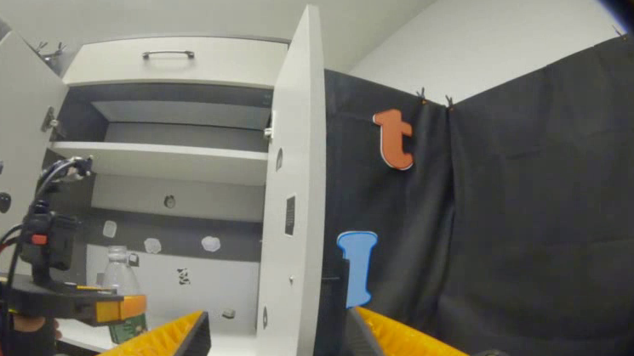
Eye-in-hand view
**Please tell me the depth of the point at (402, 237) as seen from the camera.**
0.933 meters

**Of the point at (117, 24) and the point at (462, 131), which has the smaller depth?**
The point at (462, 131)

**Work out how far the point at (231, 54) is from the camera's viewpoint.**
0.496 meters

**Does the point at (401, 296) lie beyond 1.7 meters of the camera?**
No

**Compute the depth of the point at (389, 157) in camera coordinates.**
0.959 meters

